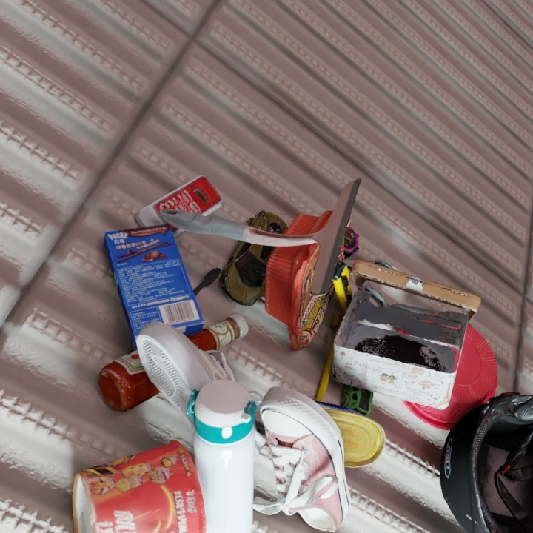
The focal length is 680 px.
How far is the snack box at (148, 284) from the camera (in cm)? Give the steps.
Edge pixels: (153, 226), (184, 334)
Real size ≈ 14.0 cm
Size in pixels = √((184 − 153)² + (334 − 226)²) = 112 px
Distance = focal length × real size ÷ size in pixels = 680 × 14.0 ÷ 112 = 85.0 cm
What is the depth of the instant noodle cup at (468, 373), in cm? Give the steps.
Edge pixels: (486, 339), (419, 418)
Real size ≈ 16.5 cm
Size in pixels = √((486 − 419)² + (418 − 339)²) = 104 px
Distance = focal length × real size ÷ size in pixels = 680 × 16.5 ÷ 104 = 107.9 cm
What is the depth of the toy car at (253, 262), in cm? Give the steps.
Edge pixels: (266, 211), (236, 302)
Real size ≈ 13.8 cm
Size in pixels = √((266 − 236)² + (302 − 211)²) = 96 px
Distance = focal length × real size ÷ size in pixels = 680 × 13.8 ÷ 96 = 97.8 cm
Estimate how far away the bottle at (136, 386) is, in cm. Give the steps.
Edge pixels: (101, 395), (244, 319)
Real size ≈ 20.1 cm
Size in pixels = √((244 − 101)² + (395 − 319)²) = 162 px
Distance = focal length × real size ÷ size in pixels = 680 × 20.1 ÷ 162 = 84.4 cm
